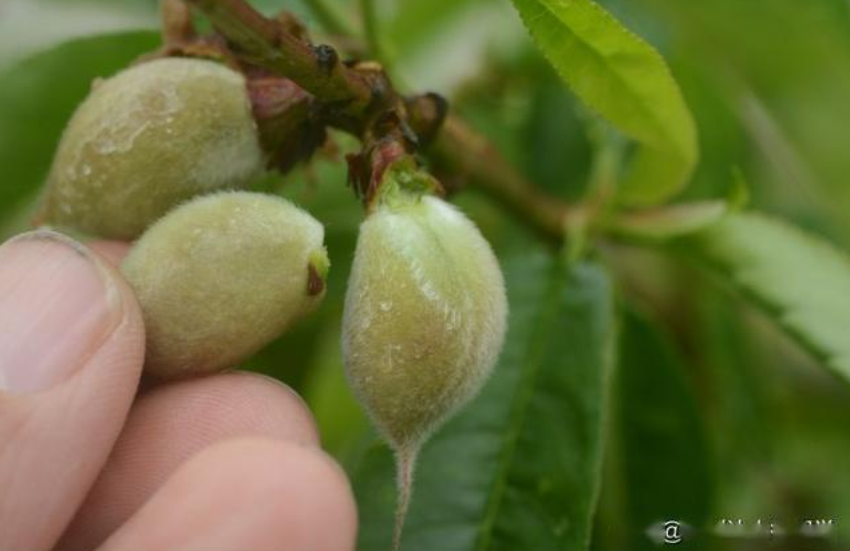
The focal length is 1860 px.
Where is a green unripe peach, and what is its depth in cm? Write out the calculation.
Location: (420, 316)
Edge pixels: (412, 452), (429, 195)
Apparent size = sqrt((429 - 412)**2 + (452 - 195)**2) = 258 px
True size ~ 2.6 cm
Distance = focal length * true size / apparent size = 1860 * 2.6 / 258 = 18.7 cm
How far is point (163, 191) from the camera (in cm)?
20.1
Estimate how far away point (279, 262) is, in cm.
19.0
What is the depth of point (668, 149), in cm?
23.4
